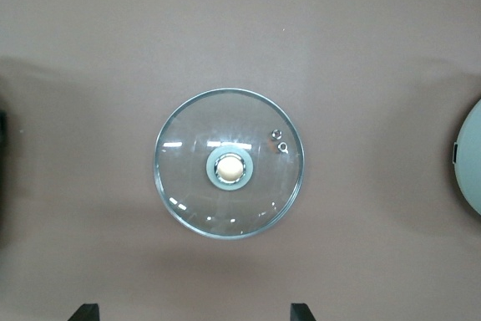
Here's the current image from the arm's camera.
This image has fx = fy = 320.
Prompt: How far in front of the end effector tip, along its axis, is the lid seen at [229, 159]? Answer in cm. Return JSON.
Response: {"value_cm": 35.5}

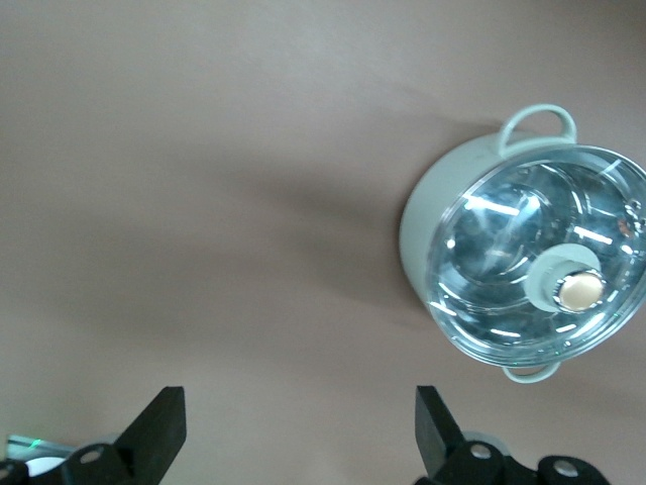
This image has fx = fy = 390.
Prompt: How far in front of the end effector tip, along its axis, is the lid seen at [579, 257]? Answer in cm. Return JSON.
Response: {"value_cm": 18.7}

